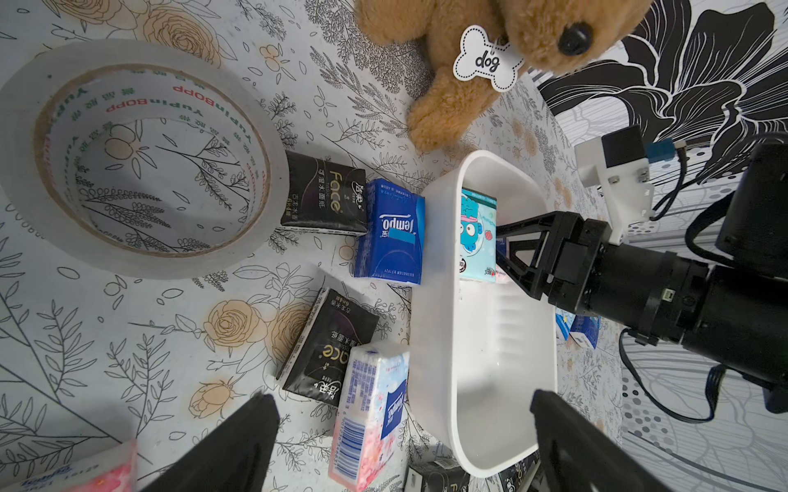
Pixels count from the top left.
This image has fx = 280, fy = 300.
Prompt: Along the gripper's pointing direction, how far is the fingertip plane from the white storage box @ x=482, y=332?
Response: Approximately 0.181m.

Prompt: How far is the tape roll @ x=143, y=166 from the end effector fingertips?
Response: Approximately 0.176m.

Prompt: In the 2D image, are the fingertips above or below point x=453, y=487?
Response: Above.

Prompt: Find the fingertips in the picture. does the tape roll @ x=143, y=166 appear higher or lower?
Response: Higher.

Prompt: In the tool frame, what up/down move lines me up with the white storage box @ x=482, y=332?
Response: Down by 0.137m.

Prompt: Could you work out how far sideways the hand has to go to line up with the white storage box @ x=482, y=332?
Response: Right by 0.096m.

